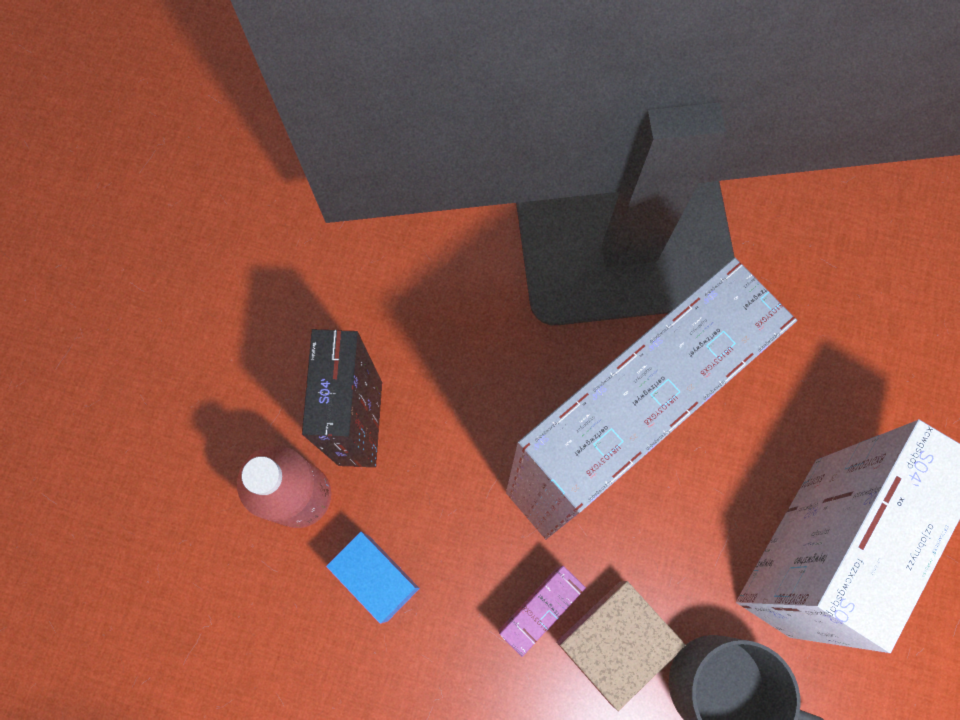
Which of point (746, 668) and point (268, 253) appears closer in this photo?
point (746, 668)

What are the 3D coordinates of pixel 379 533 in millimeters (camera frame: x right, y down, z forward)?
(-98, 170, 861)

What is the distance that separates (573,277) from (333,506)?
0.34 m

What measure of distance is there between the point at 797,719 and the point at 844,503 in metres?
0.18

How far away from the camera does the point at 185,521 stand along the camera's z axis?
2.837 feet

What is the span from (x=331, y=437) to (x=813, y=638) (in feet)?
1.47

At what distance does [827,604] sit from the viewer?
2.085 ft

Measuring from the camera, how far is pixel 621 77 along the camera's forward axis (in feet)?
2.03

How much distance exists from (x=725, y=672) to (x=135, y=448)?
61.3 centimetres

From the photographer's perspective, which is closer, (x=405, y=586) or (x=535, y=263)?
(x=405, y=586)

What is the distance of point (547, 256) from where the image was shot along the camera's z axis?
0.92 meters

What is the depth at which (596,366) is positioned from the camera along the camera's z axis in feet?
2.96

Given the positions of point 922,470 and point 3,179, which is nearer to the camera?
point 922,470

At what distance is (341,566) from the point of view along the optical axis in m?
0.79

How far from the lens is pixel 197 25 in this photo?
1.01 metres

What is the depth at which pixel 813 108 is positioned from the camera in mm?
695

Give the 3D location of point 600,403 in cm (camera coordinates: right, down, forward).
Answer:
(7.9, 2.8, 57.5)

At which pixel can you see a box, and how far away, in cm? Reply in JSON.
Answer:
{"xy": [620, 644], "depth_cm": 78.6}
